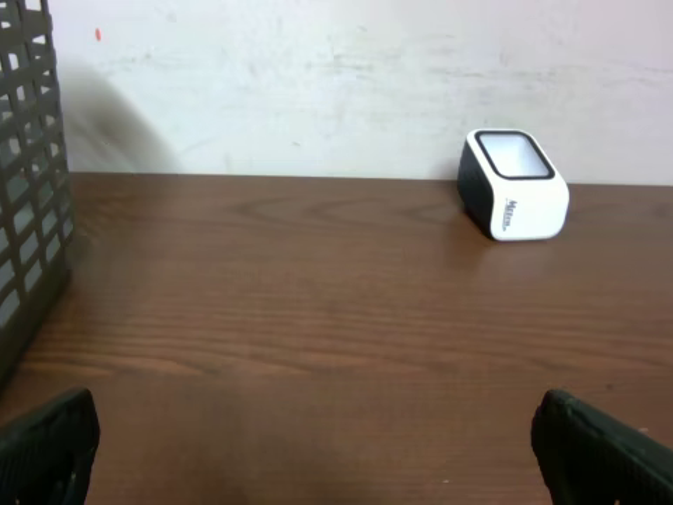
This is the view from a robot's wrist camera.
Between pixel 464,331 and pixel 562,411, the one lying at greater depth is pixel 464,331.
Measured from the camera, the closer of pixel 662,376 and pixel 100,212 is pixel 662,376.
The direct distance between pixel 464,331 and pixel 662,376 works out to 5.7 inches.
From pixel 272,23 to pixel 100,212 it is 11.3 inches.
